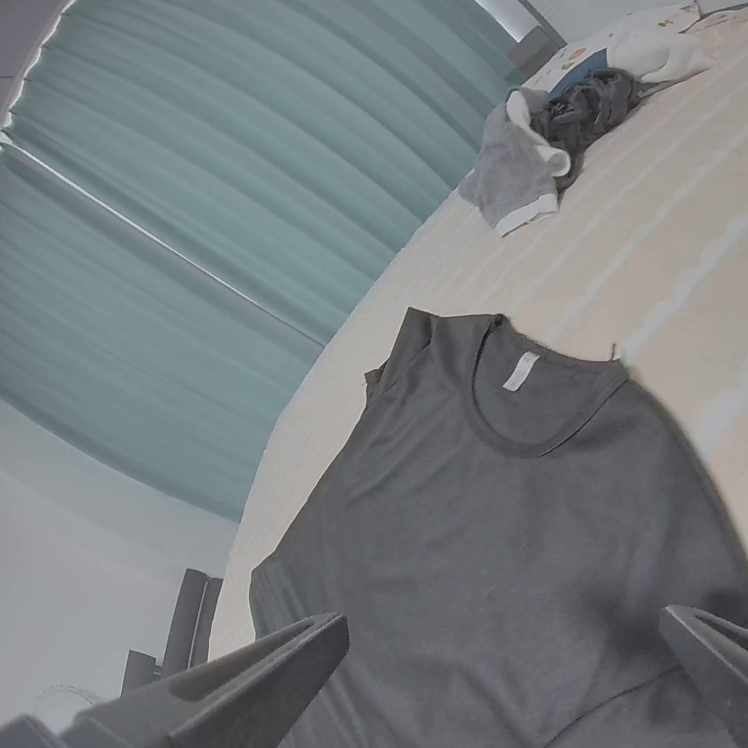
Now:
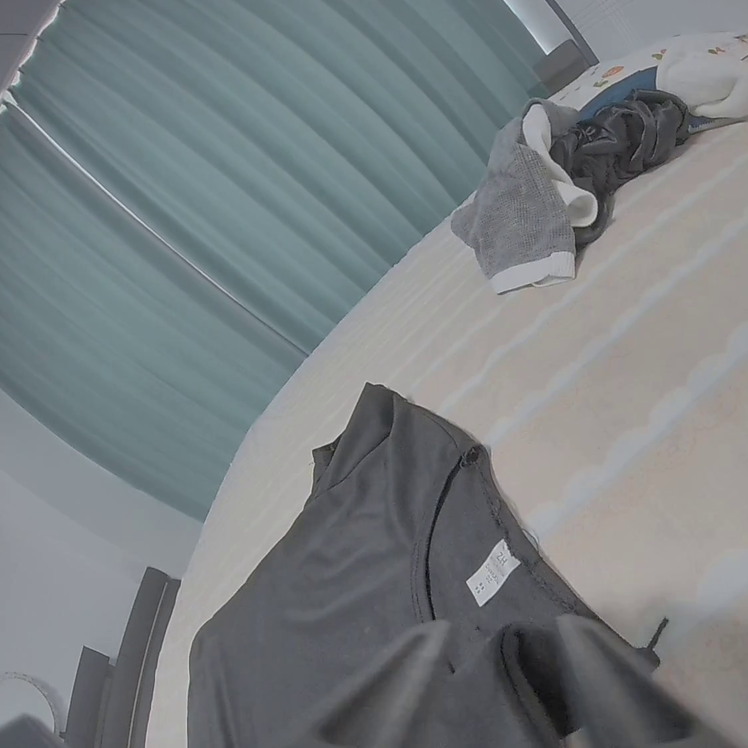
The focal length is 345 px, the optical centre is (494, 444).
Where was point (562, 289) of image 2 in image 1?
[549, 220]
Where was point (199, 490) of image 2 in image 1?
[231, 492]
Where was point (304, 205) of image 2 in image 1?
[309, 206]
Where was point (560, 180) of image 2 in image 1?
[539, 144]
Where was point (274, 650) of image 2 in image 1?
[343, 526]
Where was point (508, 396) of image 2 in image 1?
[519, 288]
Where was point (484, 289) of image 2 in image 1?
[490, 236]
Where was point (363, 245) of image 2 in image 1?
[368, 237]
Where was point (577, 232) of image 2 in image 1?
[557, 180]
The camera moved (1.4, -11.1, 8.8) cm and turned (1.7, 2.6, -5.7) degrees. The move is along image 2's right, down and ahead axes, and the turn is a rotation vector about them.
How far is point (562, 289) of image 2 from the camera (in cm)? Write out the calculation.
Match in image 1: (549, 220)
Lens distortion: too large to triangulate
Depth by eye ≈ 28.7 cm
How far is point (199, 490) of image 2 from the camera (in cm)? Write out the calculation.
Match in image 1: (231, 492)
Lens distortion: too large to triangulate
Depth by eye ≈ 185.4 cm
